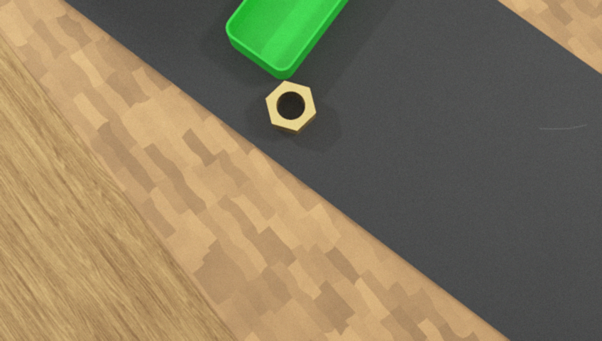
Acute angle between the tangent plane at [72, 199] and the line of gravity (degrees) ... 90°
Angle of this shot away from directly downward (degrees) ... 6°
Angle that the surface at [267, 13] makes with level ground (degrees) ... 0°
